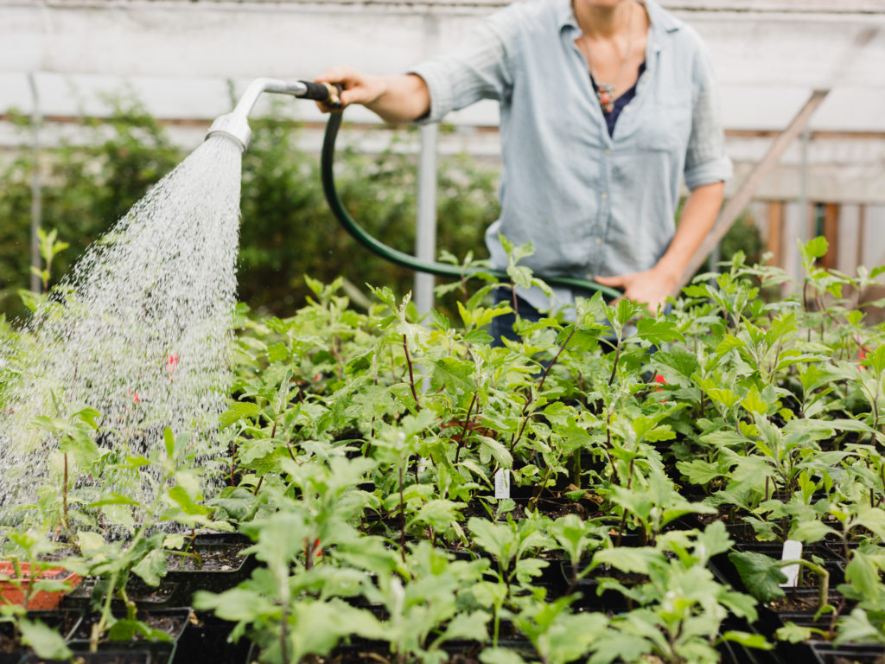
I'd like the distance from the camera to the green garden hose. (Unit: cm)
It's about 232 cm away.
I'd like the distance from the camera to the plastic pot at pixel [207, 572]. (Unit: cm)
It's about 137 cm away.
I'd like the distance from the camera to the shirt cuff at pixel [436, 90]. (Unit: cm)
It's about 216 cm away.
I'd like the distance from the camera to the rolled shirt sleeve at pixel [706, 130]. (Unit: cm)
It's about 233 cm away.
